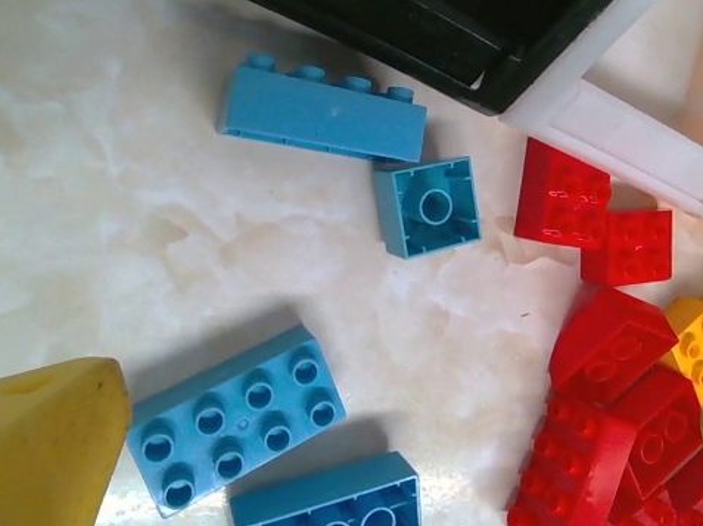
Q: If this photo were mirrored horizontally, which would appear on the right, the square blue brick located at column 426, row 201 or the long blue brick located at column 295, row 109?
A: the long blue brick
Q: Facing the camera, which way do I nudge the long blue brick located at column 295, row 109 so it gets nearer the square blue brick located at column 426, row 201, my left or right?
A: left
